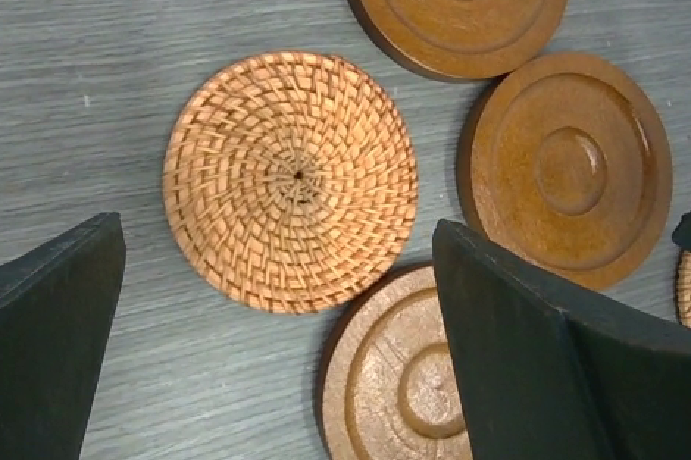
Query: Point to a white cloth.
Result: I can't answer that: there isn't a white cloth in the photo.
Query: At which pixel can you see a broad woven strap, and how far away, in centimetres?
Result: I don't see the broad woven strap anywhere in the frame.
